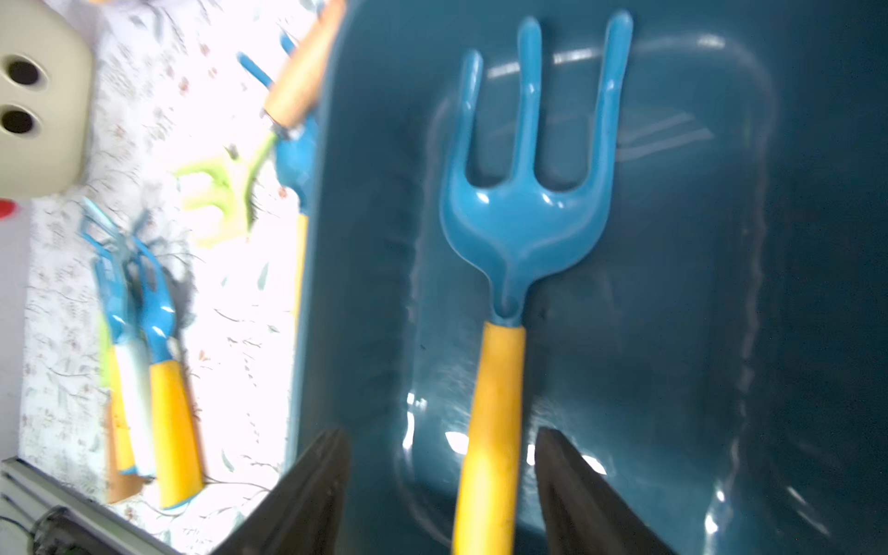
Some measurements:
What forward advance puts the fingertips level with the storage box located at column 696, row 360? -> Roughly 2.6 centimeters.
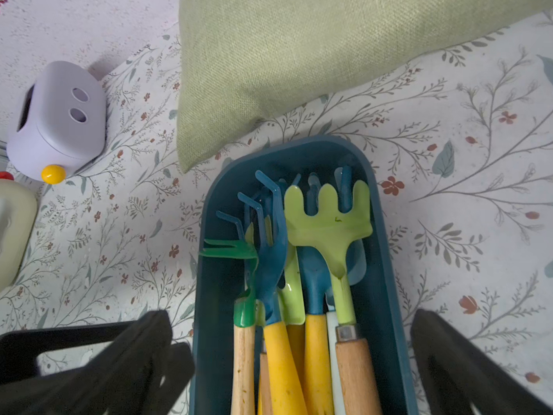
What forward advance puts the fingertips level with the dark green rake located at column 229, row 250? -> Roughly 12.1 centimeters.
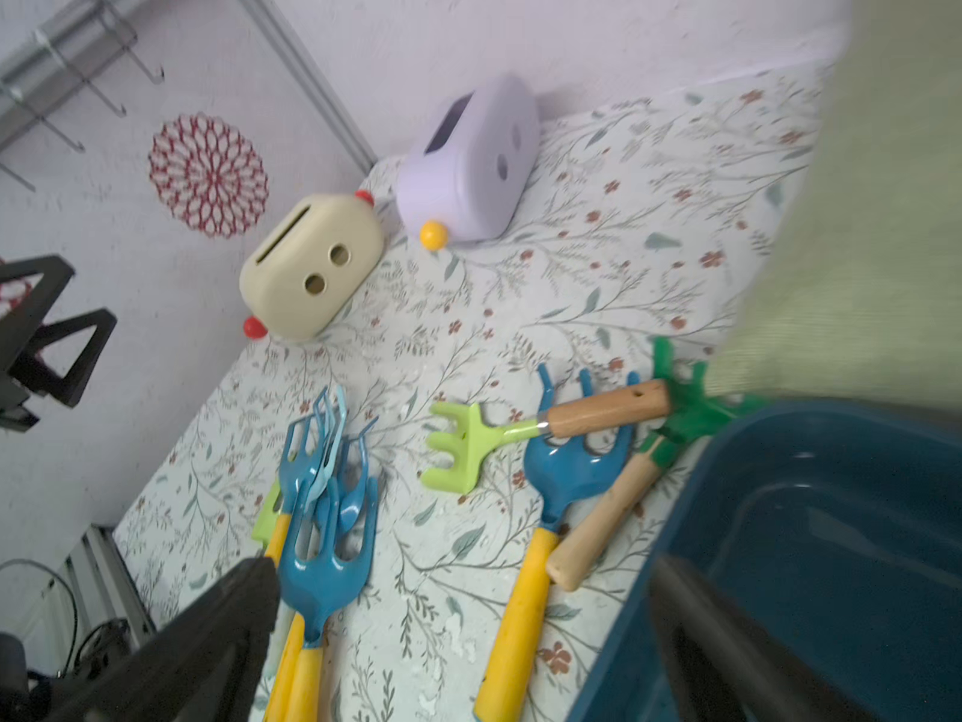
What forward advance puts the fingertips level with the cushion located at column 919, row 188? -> Roughly 11.7 centimeters.
